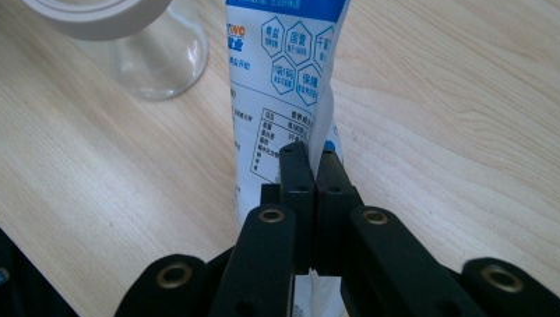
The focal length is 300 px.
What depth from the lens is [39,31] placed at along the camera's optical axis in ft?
0.802

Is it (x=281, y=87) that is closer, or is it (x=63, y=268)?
(x=281, y=87)

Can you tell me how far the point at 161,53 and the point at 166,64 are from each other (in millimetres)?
13

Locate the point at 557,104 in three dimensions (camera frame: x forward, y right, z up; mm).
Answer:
(232, 214, 42)

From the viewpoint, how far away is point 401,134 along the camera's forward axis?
0.740ft

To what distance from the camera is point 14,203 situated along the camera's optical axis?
0.213m

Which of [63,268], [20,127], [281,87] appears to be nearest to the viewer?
[281,87]

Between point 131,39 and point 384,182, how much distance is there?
0.183 meters

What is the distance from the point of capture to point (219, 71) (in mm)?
236

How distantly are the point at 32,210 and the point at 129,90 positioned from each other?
10.8 cm

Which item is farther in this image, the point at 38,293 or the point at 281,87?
the point at 38,293

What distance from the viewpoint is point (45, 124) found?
226 millimetres

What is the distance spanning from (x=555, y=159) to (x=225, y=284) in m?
0.272

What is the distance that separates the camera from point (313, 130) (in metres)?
0.105

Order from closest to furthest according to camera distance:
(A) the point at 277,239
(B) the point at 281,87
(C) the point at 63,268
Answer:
(A) the point at 277,239
(B) the point at 281,87
(C) the point at 63,268

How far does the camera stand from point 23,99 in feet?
0.757

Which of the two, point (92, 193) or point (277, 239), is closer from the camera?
point (277, 239)

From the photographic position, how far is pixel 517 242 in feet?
0.683

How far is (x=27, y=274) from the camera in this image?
235 millimetres

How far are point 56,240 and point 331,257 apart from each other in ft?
0.693

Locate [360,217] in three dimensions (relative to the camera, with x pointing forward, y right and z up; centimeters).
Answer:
(7.3, 1.9, -1.4)

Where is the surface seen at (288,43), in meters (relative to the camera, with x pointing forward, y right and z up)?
(0.100, 0.003, 0.038)

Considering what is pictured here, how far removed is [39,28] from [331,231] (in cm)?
29.4
